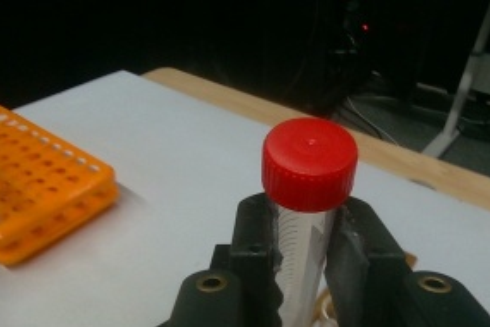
Given that the orange rack at [50, 185] won't move, must the red cap at [308, 150] go left or right to reach it?
A. right
B. left
=> B. left
For the red cap at [308, 150] to reach the orange rack at [50, 185], which depth direction relative to the camera is needed: farther or closer?
A. closer
B. farther
=> B. farther
With an aperture of 0.3 inches, is the gripper too narrow for the red cap at [308, 150]?
A. Yes
B. No
=> A. Yes
